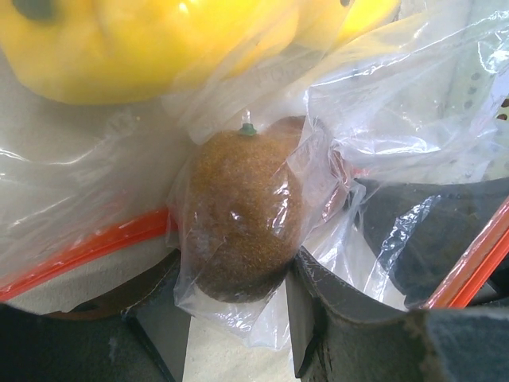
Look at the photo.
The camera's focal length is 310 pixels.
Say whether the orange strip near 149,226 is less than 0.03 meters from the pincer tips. No.
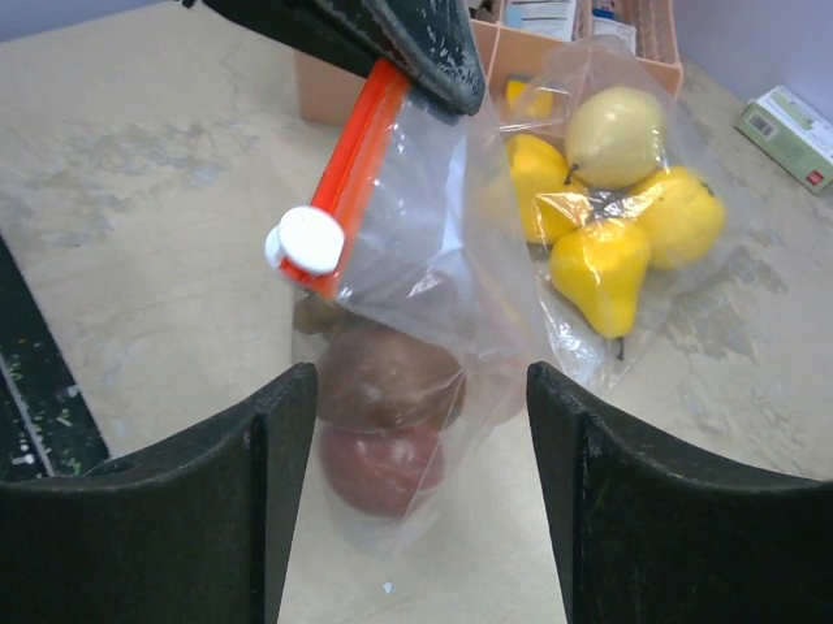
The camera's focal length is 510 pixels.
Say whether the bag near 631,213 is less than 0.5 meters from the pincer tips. Yes.
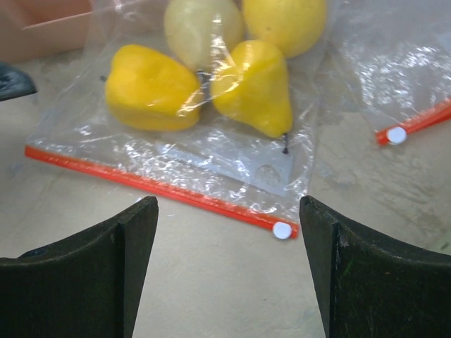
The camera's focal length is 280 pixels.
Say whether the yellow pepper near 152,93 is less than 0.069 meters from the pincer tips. No.
